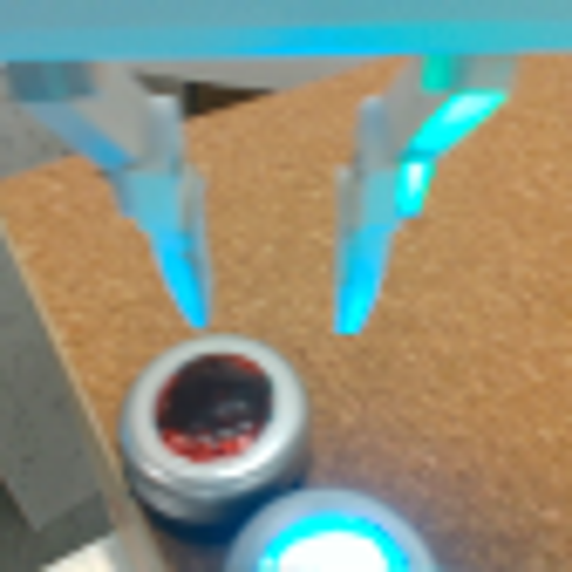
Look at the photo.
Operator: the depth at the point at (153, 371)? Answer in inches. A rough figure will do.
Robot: approx. 10 in
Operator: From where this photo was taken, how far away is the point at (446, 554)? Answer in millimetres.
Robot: approx. 256 mm
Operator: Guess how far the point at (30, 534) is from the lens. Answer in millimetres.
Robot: approx. 1611 mm
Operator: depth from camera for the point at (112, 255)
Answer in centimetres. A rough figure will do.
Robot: approx. 35 cm
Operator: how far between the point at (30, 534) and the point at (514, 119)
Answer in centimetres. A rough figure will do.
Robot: approx. 153 cm
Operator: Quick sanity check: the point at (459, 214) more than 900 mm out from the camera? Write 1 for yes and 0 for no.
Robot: 0
